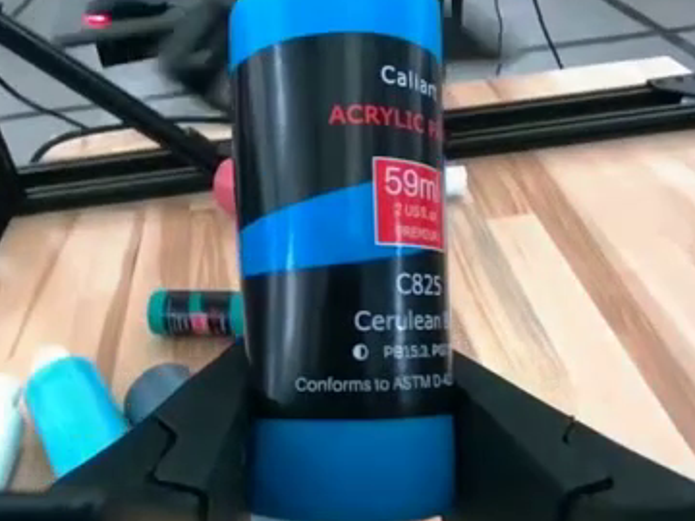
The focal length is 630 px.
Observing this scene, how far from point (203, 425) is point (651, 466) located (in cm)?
4.8

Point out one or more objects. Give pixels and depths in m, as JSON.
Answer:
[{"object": "blue paint bottle", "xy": [338, 240], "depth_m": 0.084}]

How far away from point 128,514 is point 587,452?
5.1 cm

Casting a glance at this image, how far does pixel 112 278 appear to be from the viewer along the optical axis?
0.524 m

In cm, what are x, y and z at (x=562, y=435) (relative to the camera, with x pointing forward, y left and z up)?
(7.3, -2.4, -2.0)

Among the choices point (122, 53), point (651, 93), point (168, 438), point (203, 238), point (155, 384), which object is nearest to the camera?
point (168, 438)

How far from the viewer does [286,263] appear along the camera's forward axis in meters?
0.085

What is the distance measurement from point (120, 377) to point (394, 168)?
40.1 centimetres

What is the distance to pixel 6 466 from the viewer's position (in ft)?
1.158

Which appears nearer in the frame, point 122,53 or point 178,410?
point 178,410

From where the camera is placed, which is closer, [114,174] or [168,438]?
[168,438]

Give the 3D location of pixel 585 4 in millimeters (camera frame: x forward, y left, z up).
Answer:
(3545, -1287, 1396)

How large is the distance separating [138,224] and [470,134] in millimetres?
346

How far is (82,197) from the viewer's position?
2.003 feet

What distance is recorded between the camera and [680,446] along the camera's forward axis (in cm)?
38.2

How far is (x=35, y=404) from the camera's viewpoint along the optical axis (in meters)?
0.371

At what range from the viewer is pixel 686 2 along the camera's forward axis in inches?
135.96

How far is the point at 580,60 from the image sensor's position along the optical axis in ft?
9.808
